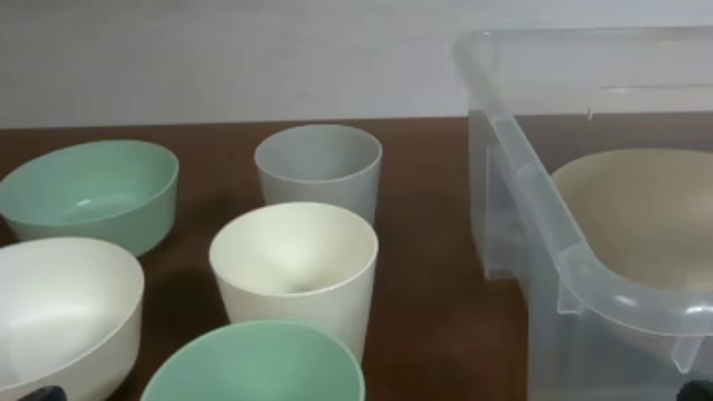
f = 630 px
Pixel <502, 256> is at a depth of 38.7 centimeters.
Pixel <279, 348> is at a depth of 25.1 centimeters.
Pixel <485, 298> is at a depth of 38.7 centimeters.
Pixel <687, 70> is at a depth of 39.9 centimeters.
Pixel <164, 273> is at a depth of 42.0 centimeters.
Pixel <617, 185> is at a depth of 39.4 centimeters.
